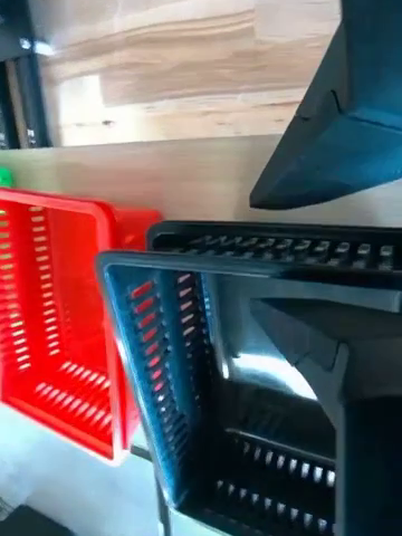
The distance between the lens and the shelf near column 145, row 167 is 21.2 centimetres.
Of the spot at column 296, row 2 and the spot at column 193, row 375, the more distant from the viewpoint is the spot at column 296, row 2.
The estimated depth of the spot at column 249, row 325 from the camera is 18.2 centimetres.
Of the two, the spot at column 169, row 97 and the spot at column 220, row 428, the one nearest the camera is the spot at column 220, row 428.
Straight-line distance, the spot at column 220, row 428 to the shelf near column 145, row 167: 15.9 centimetres.
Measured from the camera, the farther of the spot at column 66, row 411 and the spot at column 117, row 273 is the spot at column 66, row 411.
